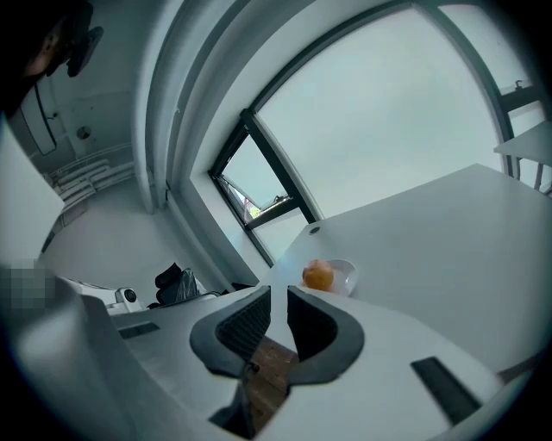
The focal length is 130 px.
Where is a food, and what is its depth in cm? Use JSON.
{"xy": [317, 276], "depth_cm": 26.0}
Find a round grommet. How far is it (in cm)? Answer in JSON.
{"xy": [316, 229], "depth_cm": 63.1}
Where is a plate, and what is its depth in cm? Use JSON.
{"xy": [346, 275], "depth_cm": 27.1}
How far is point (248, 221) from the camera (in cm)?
162.8
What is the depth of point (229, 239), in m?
1.47
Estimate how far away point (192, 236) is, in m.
1.69
